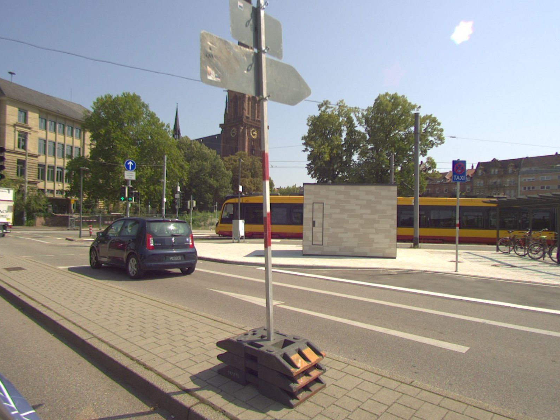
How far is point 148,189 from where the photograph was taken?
54807mm

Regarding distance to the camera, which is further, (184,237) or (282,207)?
(282,207)

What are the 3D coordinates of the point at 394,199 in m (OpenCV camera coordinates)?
(4.50, -0.39, 13.72)

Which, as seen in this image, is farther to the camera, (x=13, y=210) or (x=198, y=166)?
(x=198, y=166)

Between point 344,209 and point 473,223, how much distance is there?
57.0ft

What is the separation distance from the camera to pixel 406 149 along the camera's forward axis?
50.1m

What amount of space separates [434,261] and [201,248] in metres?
10.3

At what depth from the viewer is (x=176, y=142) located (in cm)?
6483

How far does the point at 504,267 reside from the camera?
41.3 ft

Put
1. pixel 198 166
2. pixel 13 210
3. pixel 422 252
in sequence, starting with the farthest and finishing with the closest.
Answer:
pixel 198 166
pixel 13 210
pixel 422 252

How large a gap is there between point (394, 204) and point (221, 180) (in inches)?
2204

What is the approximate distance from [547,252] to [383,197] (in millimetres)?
7018

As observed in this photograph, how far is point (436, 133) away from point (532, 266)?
41.3 metres

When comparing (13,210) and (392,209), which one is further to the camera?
(13,210)

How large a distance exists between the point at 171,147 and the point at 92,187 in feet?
44.4

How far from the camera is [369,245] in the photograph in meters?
13.7

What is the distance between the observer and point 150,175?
53840 mm

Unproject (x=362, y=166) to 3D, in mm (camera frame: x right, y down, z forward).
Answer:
(12973, -6617, 54798)

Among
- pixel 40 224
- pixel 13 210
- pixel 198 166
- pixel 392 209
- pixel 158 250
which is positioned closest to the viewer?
pixel 158 250

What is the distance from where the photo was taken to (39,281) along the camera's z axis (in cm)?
732

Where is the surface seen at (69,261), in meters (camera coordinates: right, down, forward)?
(-7.39, 1.78, 12.18)

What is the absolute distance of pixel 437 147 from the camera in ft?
169

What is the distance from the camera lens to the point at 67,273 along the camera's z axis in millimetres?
9040
